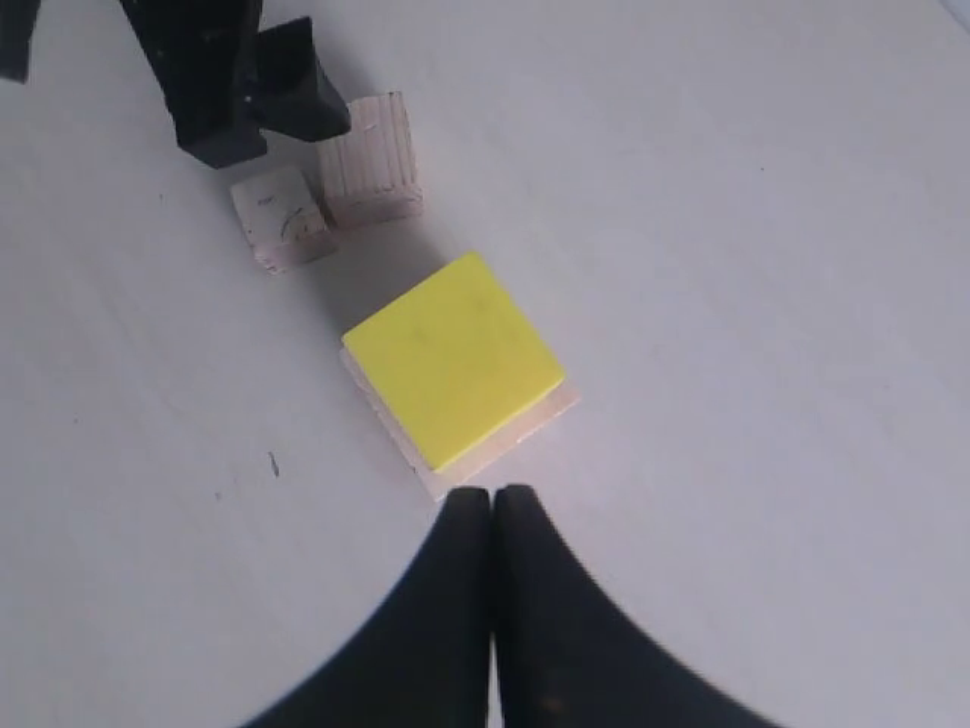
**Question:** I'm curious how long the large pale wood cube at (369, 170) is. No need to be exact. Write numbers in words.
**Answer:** sixty-seven millimetres

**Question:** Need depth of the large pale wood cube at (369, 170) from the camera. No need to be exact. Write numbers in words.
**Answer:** three hundred eighty-three millimetres

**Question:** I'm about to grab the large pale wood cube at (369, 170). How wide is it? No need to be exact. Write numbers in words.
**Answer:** forty-seven millimetres

